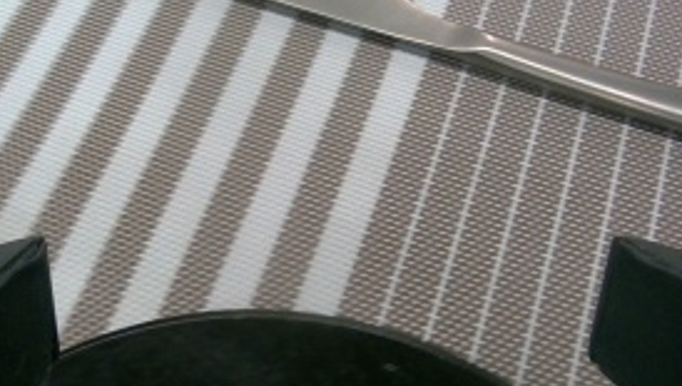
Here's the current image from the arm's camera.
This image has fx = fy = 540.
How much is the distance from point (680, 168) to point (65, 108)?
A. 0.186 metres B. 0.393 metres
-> A
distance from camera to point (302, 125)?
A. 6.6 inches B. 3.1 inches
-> A
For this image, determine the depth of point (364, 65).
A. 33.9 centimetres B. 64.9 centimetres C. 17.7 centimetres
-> C
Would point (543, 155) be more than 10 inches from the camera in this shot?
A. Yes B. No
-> B
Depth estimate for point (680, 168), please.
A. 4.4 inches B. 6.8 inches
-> B
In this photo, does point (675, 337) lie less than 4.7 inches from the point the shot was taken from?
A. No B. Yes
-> B
